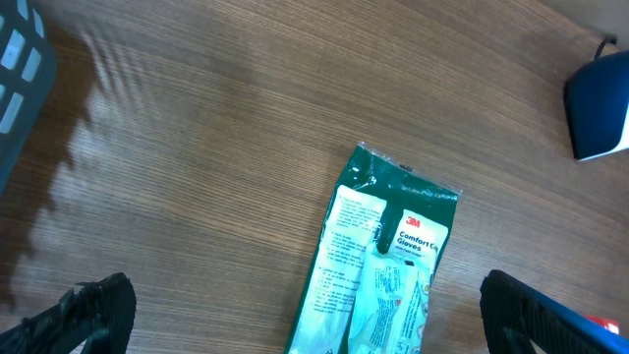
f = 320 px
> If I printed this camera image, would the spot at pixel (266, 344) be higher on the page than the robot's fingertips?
no
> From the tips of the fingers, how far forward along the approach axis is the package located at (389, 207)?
about 199 mm
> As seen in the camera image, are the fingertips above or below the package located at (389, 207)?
below
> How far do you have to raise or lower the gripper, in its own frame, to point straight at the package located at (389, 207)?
down: 93 mm
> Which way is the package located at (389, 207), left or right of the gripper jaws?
right
